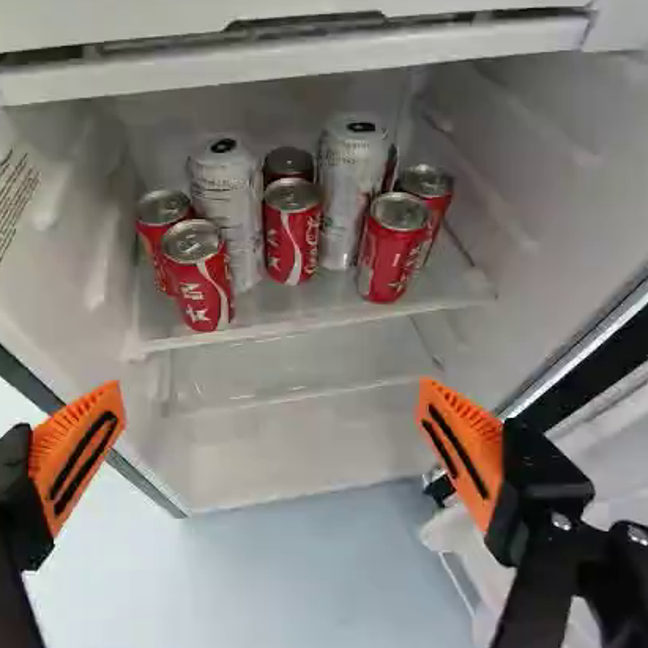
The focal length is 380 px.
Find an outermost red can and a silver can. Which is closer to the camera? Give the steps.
Outermost red can: at (292, 204), depth ≈ 35.4 cm
Silver can: at (355, 142), depth ≈ 32.1 cm
Compare the depths: 32.1 < 35.4
Closer: silver can
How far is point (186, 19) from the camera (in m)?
0.180
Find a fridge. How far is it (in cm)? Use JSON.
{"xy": [316, 14], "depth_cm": 18.8}
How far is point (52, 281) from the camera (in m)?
0.255
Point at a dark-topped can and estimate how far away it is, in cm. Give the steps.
Location: (393, 237)
Endpoints: (376, 301), (406, 193)
Apparent size = √((406 - 376)² + (301 - 193)²) = 112 px
Actual size ≈ 10.8 cm
Depth = focal length · actual size / apparent size = 380 · 10.8 / 112 = 36.6 cm
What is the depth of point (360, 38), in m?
0.202
